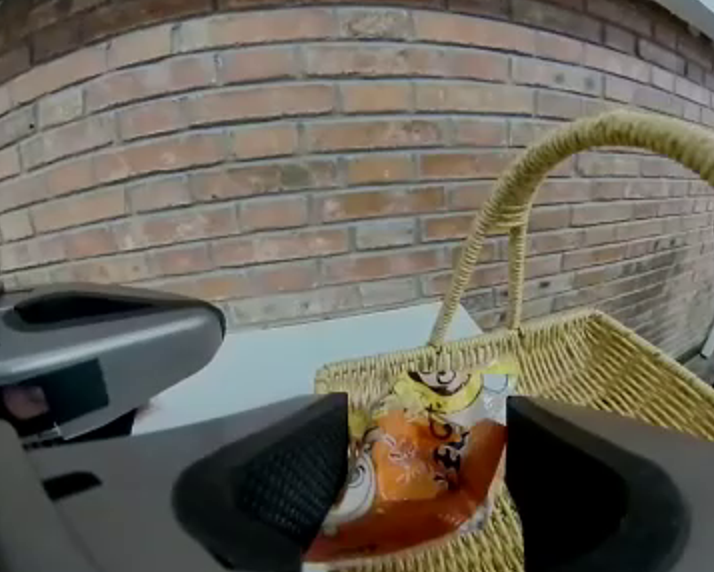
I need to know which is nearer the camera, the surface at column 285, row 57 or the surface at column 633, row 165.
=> That's the surface at column 285, row 57.
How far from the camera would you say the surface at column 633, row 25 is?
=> The depth is 346 mm.
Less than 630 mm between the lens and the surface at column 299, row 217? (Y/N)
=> Y
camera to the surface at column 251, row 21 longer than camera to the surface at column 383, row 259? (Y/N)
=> N
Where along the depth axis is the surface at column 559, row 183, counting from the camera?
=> Around 518 mm.
